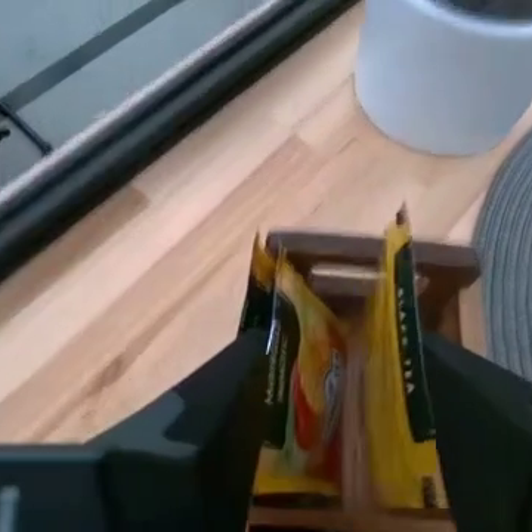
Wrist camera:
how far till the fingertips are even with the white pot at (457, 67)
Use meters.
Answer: About 0.116 m along the axis.
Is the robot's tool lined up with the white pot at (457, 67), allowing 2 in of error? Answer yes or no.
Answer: no
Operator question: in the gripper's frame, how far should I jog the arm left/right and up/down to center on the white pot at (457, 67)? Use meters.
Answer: You'd move 0.055 m right and 0.067 m up.
